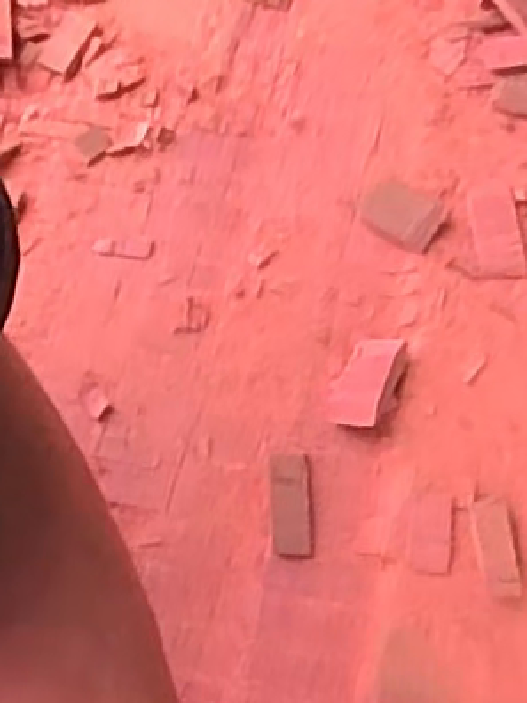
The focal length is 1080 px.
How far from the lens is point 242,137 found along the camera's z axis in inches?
24.74

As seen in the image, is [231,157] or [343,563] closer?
[343,563]

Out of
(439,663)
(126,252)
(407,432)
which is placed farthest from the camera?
(126,252)

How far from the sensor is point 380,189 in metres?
0.602

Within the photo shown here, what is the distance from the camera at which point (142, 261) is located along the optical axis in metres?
0.594

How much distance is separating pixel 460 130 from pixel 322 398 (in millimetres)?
185

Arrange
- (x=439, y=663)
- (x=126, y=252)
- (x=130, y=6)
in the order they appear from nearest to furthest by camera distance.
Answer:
(x=439, y=663)
(x=126, y=252)
(x=130, y=6)

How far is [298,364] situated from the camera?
1.843 feet

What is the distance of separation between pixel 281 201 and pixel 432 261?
9.3 centimetres

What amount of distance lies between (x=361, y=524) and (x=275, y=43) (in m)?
0.308

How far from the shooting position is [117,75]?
641 mm

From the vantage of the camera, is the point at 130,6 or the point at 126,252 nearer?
the point at 126,252

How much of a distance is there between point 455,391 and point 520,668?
0.459 ft

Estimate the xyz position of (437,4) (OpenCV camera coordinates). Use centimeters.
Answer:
(10.5, -20.9, 65.4)

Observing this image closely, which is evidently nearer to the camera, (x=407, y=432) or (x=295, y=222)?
(x=407, y=432)

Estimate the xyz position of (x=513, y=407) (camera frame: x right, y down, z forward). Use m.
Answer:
(0.125, 0.028, 0.536)

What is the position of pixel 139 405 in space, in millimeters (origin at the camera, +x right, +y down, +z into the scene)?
(-64, 28, 554)

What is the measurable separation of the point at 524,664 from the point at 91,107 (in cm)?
39.0

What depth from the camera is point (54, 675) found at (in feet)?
0.978

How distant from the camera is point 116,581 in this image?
1.022ft

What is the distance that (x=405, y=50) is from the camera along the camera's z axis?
645 millimetres

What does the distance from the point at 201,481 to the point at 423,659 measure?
140 millimetres

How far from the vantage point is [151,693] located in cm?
30.8
